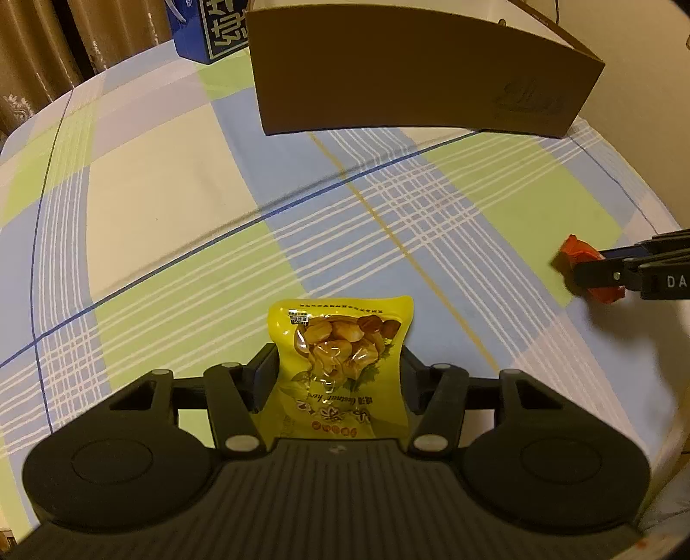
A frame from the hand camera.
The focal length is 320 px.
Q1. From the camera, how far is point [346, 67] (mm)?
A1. 210 mm

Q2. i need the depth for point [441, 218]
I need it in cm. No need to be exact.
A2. 23 cm

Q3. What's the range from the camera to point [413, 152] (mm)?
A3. 258 mm

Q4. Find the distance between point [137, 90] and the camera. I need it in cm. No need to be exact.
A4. 31 cm

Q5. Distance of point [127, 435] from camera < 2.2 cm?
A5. no

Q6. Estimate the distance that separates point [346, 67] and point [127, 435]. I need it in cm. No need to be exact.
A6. 25 cm

